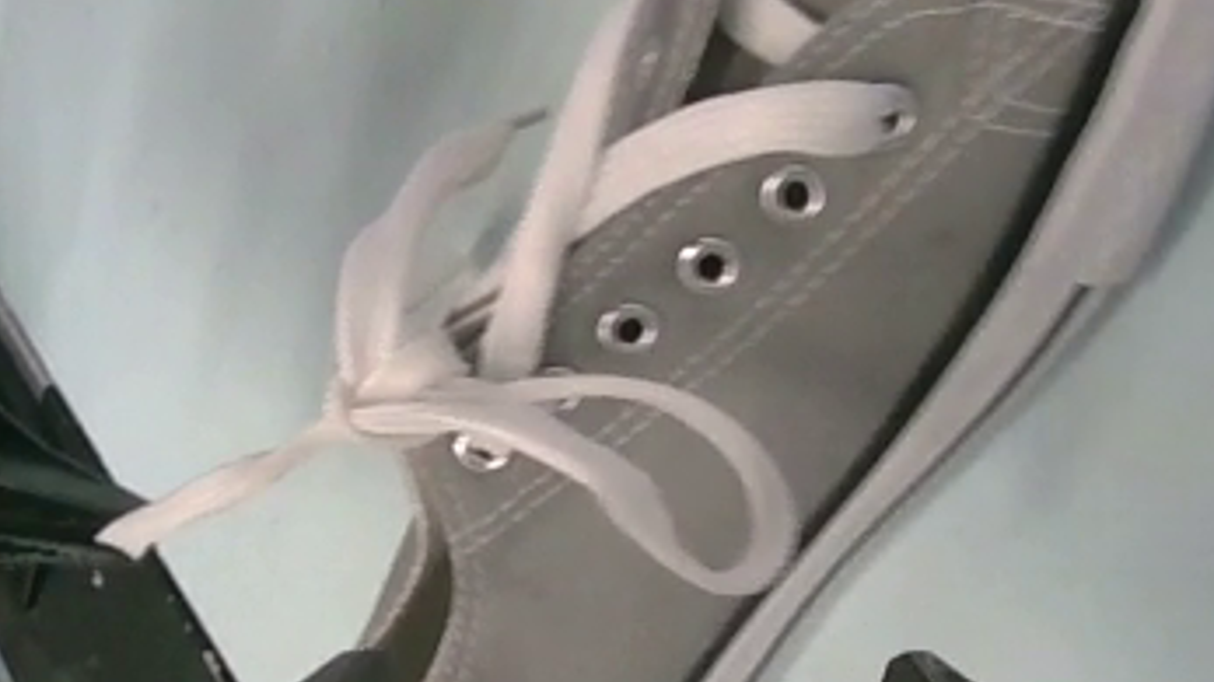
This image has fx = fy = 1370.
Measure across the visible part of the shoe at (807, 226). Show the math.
True size ≈ 8.4 cm
Edges: (592, 47), (1009, 394)
Apparent size = √((1009 − 592)² + (394 − 47)²) = 542 px
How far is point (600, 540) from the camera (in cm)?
23.4
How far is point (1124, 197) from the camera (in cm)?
19.7
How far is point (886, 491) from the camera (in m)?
0.230
